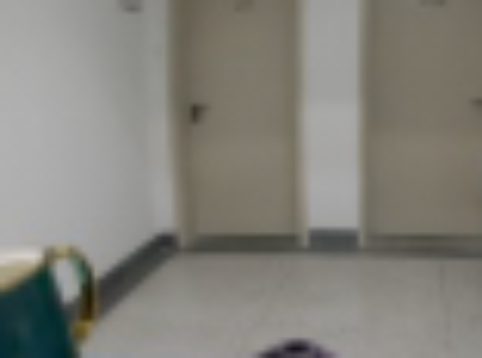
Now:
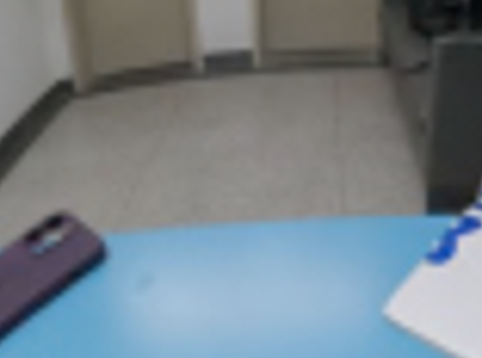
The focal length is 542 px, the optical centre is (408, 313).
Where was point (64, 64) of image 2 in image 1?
[169, 217]
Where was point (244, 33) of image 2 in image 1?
[351, 213]
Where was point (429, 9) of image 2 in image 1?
out of view
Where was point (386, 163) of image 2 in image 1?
out of view
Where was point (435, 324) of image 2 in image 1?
out of view
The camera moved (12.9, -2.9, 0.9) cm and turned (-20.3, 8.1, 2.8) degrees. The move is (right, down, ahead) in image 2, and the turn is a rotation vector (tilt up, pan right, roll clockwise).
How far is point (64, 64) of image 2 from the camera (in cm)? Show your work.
In image 1: (169, 217)
Lens distortion: too large to triangulate
Estimated depth ≈ 270.9 cm
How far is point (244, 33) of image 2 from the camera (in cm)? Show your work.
In image 1: (351, 213)
Lens distortion: too large to triangulate
Estimated depth ≈ 290.2 cm
